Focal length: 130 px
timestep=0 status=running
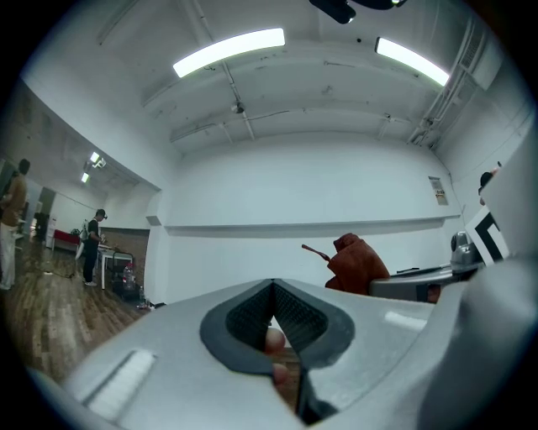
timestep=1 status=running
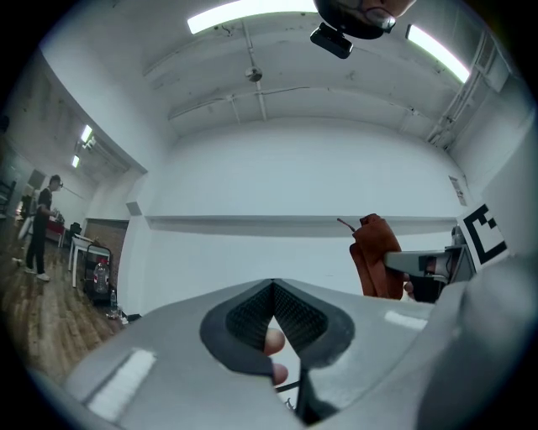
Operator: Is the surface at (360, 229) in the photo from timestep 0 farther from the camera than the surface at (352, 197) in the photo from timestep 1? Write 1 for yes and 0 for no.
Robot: 1
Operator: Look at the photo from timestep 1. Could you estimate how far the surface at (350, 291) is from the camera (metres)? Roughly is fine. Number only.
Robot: 0.8
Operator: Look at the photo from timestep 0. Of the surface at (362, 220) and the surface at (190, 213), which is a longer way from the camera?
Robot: surface at (190, 213)
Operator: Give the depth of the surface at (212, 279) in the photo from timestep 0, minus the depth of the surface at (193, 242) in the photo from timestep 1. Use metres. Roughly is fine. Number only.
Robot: 0.3
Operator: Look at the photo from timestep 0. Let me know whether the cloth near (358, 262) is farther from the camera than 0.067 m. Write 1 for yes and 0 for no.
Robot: 1
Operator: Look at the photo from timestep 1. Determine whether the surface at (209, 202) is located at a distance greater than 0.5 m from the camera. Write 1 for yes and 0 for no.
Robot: 1
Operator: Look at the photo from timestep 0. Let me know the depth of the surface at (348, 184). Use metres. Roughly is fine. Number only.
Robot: 1.4
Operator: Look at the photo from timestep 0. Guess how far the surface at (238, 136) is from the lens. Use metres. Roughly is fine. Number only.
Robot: 1.9
